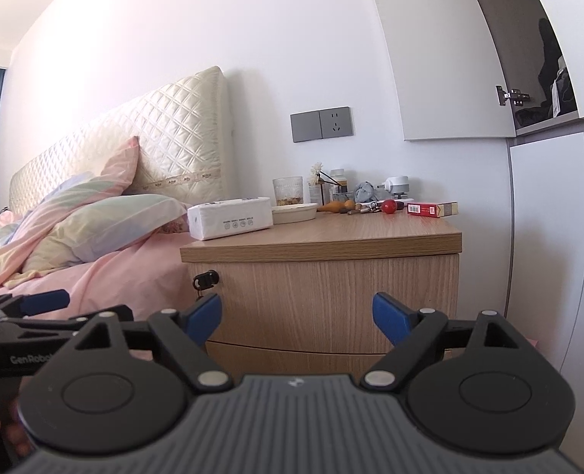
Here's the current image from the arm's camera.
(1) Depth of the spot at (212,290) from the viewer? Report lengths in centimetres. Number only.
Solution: 42.6
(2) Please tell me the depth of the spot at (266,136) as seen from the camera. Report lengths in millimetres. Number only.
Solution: 808
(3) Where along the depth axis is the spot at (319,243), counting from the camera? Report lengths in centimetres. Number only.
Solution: 34.7
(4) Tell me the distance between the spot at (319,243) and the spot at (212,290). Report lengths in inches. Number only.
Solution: 7.5
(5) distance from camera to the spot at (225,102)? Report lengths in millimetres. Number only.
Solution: 779
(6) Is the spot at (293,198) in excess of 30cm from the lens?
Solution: yes
